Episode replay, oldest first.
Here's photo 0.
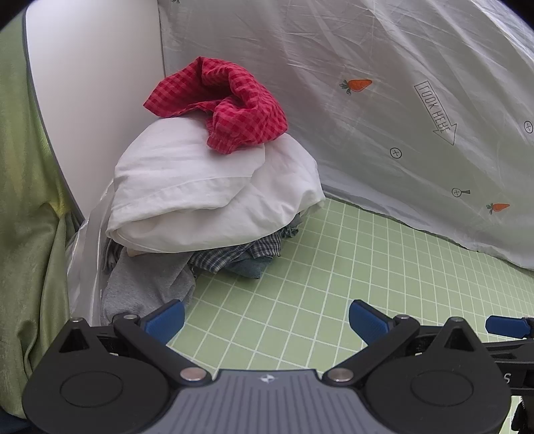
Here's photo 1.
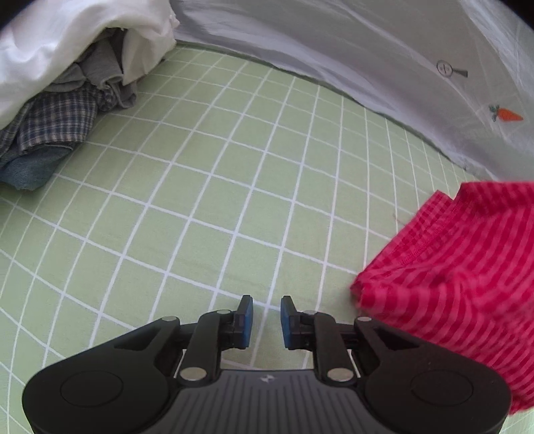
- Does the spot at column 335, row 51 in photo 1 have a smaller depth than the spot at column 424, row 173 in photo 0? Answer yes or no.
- yes
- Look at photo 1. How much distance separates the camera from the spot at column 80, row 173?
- 18.2 cm
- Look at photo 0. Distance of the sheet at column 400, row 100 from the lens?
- 40.3 cm
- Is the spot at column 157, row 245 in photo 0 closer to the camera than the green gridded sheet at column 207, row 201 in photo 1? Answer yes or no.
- no
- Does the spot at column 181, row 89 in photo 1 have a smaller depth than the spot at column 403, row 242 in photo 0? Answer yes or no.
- yes
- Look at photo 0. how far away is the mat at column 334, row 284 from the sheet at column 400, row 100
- 40.6 cm
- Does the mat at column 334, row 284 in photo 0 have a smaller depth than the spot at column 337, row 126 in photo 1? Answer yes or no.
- no
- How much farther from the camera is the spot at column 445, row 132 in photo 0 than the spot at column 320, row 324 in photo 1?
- 30.0 cm
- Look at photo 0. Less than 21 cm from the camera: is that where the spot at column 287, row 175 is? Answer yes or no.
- no
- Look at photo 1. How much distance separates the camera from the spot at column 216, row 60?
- 29.3 cm
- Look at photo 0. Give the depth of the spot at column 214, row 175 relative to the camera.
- 30.9 cm
